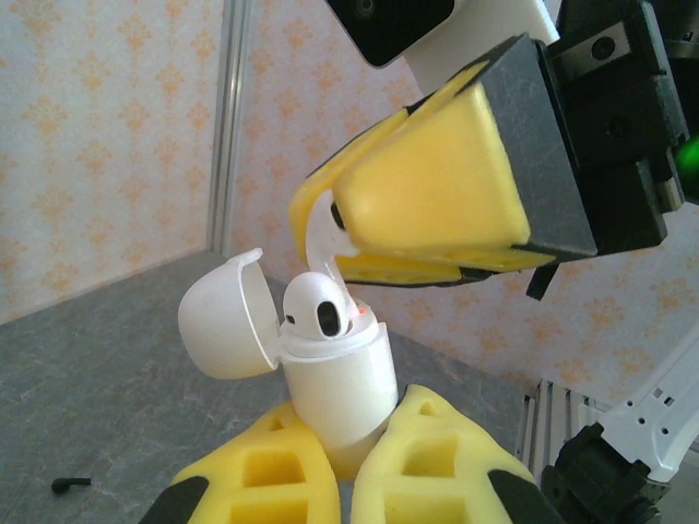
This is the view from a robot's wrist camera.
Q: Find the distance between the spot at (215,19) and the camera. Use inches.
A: 30.5 in.
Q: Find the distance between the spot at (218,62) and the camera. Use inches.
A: 32.2 in.
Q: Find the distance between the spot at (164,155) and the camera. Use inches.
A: 30.8 in.
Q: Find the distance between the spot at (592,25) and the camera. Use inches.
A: 4.7 in.
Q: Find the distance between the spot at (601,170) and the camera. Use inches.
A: 4.7 in.
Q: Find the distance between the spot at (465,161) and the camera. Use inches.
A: 3.3 in.
